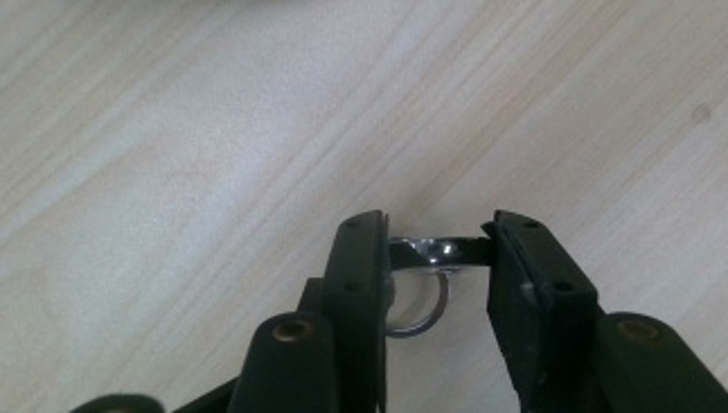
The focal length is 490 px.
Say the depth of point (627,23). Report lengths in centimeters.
14.1 cm
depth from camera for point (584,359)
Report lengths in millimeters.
75 mm
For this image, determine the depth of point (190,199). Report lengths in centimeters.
13.9 cm
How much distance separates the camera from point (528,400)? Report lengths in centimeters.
8.0 cm
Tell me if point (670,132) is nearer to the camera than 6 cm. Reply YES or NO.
NO
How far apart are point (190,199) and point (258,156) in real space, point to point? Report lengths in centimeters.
2.2 cm
